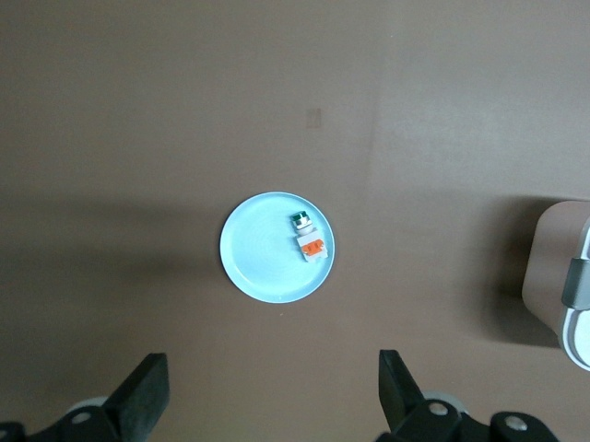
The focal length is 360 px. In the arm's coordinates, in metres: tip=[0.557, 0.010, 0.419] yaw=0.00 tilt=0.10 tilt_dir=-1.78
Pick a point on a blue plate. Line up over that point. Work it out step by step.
Blue plate: pixel (258, 267)
Going straight down, the gripper lands at: (296, 217)
Offset right in the picture ≈ -0.066 m
Offset up in the picture ≈ -0.084 m
Picture right, in the arm's axes = (cos(yaw), sin(yaw)) = (cos(0.00), sin(0.00)) = (1.000, 0.000)
Picture up, in the arm's axes = (-sin(yaw), cos(yaw)) = (0.000, 1.000)
Move = offset right × picture right + offset up × picture up = -0.066 × (1.000, 0.000) + (-0.084) × (0.000, 1.000) = (-0.066, -0.084) m
Target = tip + move = (0.557, 0.010) + (-0.066, -0.084) = (0.491, -0.074) m
Length of the move = √((-0.066)² + (-0.084)²) = 0.107 m
Lined up to begin with (within 0.02 m)? 0.107 ≥ 0.02, so no
